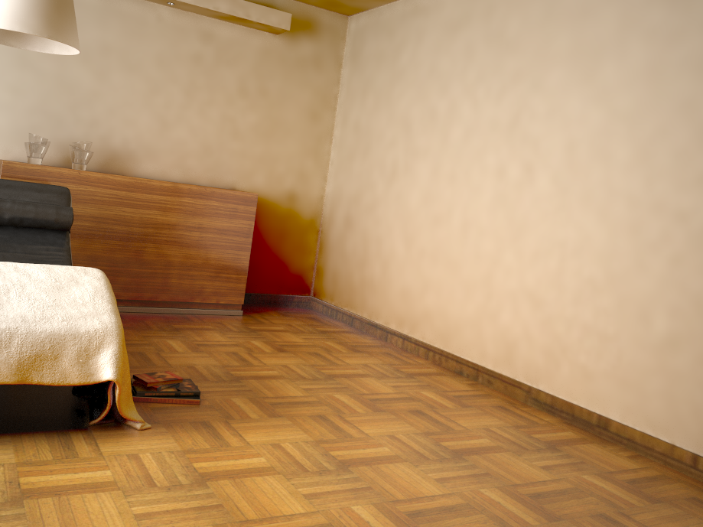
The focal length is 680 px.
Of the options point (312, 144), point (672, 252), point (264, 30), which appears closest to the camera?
point (672, 252)

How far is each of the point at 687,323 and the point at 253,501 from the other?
194 cm

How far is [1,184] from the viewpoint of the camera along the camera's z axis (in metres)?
3.54

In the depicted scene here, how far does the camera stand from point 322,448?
260cm

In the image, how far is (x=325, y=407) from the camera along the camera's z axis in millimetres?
3107

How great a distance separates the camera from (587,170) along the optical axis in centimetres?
337

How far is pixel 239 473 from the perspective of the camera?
229 centimetres

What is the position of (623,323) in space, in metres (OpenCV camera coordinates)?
(1.25, 0.27, 3.17)

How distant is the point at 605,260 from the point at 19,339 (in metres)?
2.53

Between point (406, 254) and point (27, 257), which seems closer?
point (27, 257)

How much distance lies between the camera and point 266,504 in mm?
2096

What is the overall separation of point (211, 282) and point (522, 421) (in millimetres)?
2419

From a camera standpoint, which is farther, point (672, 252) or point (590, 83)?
point (590, 83)

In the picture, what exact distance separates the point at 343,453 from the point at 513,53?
8.18 ft

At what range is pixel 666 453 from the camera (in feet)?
9.71

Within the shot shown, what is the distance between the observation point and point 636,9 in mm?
3158

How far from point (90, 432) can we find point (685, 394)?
236 centimetres

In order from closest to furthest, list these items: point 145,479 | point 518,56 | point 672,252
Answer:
1. point 145,479
2. point 672,252
3. point 518,56

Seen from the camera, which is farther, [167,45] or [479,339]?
[167,45]

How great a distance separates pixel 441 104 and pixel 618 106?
4.56ft

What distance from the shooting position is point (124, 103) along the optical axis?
15.5ft

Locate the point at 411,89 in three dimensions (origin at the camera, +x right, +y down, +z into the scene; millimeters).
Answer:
(424, -1229, 4698)

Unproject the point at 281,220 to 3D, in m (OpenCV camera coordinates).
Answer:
(-0.57, -0.35, 5.49)
